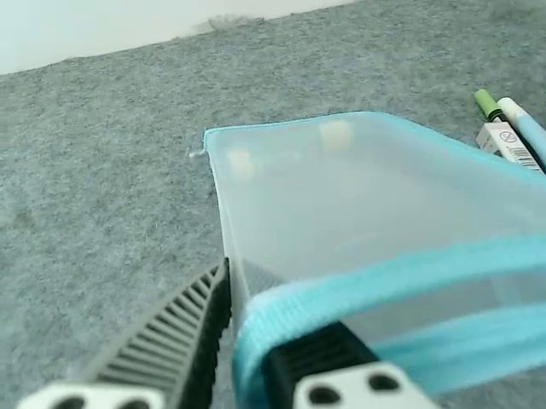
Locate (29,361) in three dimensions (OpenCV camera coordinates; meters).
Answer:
(-0.123, 0.079, 0.196)

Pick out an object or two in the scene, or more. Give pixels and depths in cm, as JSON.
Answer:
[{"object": "barcoded eraser", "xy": [503, 141], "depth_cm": 24.6}]

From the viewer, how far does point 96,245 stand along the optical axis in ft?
0.768

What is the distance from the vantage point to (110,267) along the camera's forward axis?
0.224 metres

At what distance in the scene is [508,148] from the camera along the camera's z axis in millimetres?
242

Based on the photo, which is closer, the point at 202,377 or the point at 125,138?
the point at 202,377

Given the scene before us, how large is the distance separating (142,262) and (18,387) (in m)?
0.084

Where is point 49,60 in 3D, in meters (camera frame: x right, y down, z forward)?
(-0.214, -0.140, 0.372)

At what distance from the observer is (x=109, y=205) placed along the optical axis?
0.827 ft

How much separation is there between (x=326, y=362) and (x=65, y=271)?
0.647ft

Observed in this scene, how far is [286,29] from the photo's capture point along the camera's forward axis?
1.206ft

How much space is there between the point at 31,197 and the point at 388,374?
27.0 cm

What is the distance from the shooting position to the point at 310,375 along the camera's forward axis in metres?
0.076

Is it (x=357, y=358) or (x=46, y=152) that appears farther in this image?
(x=46, y=152)

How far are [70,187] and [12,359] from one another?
0.114m

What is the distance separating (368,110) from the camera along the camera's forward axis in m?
0.286

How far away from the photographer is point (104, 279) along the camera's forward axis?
8.64 inches

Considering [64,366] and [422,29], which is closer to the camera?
[64,366]
